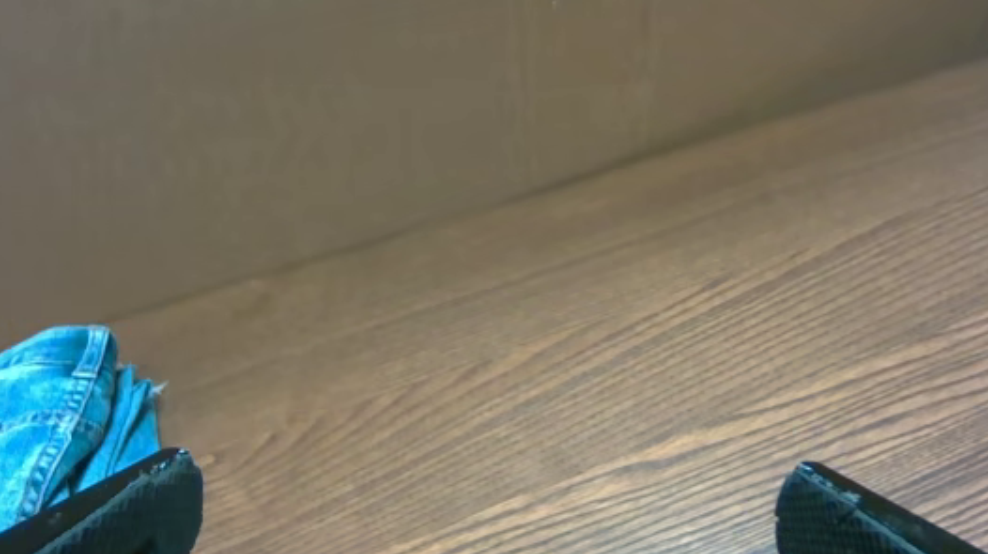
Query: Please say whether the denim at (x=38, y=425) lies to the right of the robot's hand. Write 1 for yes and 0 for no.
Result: 0
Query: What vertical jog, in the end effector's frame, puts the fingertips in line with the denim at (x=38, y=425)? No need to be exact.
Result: down: 16 centimetres
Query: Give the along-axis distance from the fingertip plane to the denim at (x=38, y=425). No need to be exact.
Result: 20 centimetres
